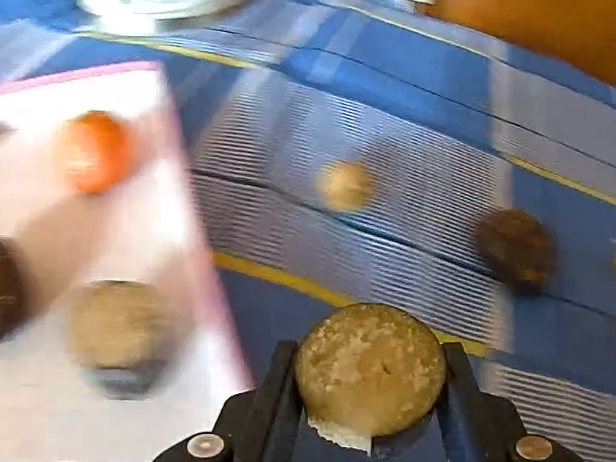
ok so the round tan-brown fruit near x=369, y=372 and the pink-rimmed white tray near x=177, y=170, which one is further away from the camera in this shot The pink-rimmed white tray.
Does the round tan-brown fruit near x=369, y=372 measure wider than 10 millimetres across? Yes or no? Yes.
